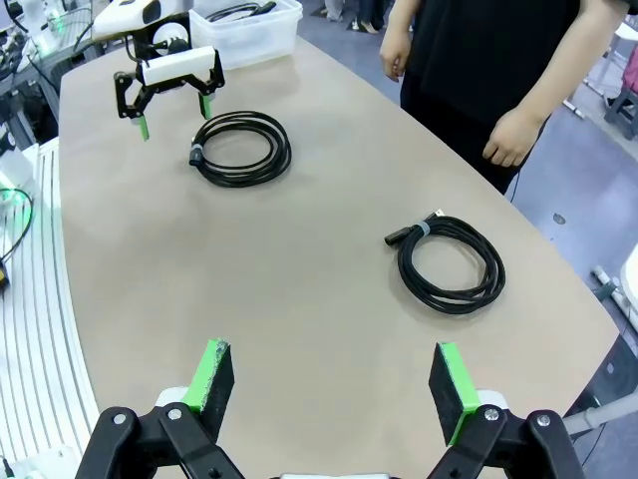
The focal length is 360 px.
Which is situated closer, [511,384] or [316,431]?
[316,431]

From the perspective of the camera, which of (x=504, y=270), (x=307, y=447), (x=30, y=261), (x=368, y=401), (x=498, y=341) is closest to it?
(x=307, y=447)

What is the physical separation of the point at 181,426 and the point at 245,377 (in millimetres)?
276

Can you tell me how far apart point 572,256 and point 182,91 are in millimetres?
1820

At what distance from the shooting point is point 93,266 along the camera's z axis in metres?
0.408

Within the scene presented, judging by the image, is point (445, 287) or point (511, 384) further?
point (445, 287)

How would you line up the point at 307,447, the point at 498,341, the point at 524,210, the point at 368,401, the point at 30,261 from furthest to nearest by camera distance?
1. the point at 524,210
2. the point at 30,261
3. the point at 498,341
4. the point at 368,401
5. the point at 307,447

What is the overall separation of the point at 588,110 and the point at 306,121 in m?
3.208

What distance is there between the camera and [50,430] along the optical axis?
1.306 feet

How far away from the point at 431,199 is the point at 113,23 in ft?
1.503

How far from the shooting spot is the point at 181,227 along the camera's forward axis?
447mm

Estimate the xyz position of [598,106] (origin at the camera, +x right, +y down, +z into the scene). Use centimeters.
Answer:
(265.1, -134.1, 248.7)

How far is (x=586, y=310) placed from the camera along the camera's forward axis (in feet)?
1.275

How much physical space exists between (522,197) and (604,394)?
124.8 cm

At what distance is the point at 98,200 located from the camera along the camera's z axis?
18.62 inches

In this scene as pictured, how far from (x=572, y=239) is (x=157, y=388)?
195.9cm

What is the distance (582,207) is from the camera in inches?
67.60

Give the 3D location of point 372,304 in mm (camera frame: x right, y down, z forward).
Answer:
(58, 64, 394)

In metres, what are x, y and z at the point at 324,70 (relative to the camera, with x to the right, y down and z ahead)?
(0.009, -0.366, 0.684)

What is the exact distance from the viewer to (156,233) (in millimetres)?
442

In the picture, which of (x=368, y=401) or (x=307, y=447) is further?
(x=368, y=401)

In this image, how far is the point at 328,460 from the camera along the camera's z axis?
0.299m

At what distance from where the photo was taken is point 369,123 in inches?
22.82
